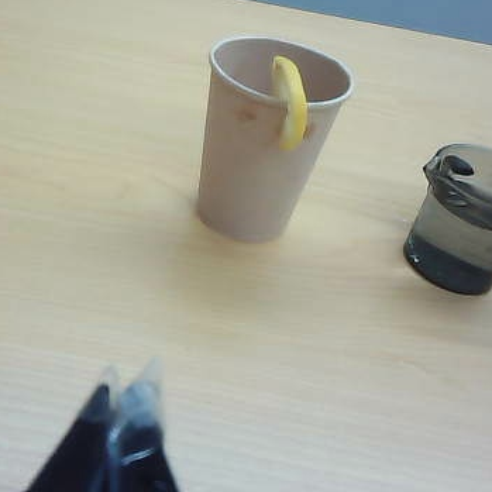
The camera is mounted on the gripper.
**Scanning the gripper left-to-right across the camera view, does it line up with the rum at (x=460, y=246) before or after crossing where it is now?
a. before
b. after**
b

**Moving the rum at (x=460, y=246) away from the photo's centre by pulling: which side is the puller on, left or right?
a. left
b. right**
b

